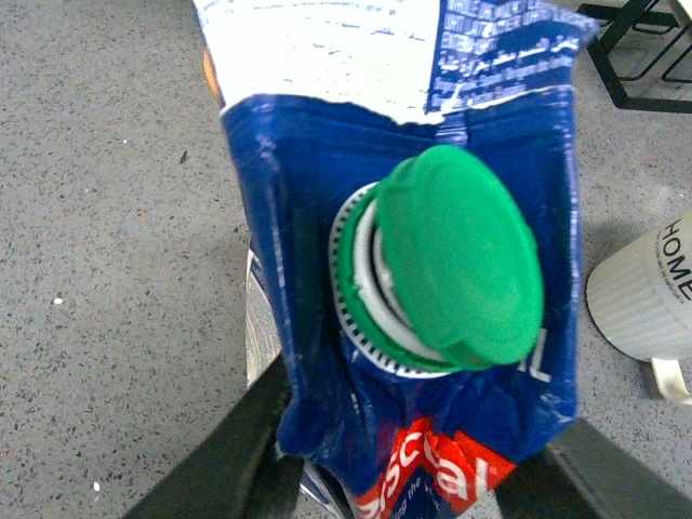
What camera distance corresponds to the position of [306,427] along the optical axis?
65 mm

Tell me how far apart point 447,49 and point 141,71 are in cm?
31.2

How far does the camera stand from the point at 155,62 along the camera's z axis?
12.54 inches

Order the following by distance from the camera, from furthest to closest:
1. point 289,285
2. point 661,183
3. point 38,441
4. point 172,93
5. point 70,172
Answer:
point 661,183 → point 172,93 → point 70,172 → point 38,441 → point 289,285

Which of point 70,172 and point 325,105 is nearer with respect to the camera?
point 325,105

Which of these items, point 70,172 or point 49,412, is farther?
point 70,172

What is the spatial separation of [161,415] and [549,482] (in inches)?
7.79

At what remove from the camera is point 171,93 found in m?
0.31

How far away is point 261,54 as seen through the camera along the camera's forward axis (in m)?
0.06

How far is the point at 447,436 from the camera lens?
7.3 cm

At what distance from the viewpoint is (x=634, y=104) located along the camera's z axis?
1.269 feet

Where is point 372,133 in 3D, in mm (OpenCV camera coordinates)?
(4, -22, 70)

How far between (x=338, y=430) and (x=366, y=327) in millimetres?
19

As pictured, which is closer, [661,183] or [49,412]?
[49,412]

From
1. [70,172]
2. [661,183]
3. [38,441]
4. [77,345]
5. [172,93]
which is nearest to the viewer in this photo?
[38,441]

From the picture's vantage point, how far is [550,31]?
6.6cm

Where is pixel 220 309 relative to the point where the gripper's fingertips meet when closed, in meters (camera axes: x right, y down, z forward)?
(-0.081, 0.006, 0.143)

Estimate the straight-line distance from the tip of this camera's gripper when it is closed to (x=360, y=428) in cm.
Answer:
3.2

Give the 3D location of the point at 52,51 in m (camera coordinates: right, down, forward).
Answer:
(-0.210, -0.154, 0.307)

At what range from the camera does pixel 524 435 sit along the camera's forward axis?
0.216 feet

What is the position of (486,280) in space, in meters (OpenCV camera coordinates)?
(0.019, 0.002, 0.058)

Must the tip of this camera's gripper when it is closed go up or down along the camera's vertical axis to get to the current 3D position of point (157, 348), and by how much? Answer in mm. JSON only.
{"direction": "down", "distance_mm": 26}

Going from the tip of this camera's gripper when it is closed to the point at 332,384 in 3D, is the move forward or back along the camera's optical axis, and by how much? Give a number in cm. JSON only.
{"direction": "back", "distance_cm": 3.4}

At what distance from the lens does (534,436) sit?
6.5 cm

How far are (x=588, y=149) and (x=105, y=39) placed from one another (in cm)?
39.2

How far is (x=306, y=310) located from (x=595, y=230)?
32.2cm

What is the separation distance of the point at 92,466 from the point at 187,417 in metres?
0.05
